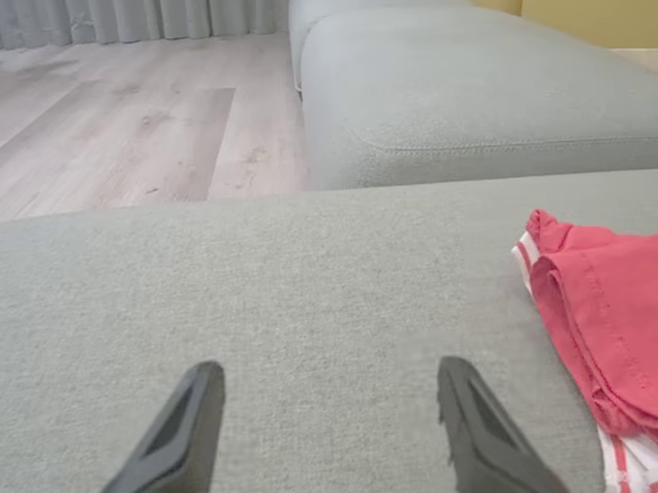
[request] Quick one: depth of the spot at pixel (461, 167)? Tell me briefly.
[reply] I'd say 0.669 m.
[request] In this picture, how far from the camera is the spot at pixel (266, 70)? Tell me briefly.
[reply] That's 2.695 m.
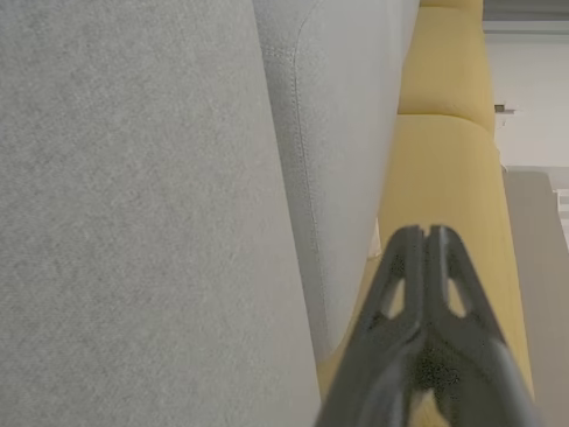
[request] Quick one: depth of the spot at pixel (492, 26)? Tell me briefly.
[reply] I'd say 3.455 m.
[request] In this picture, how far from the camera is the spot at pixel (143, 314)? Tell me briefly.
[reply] That's 0.250 m.
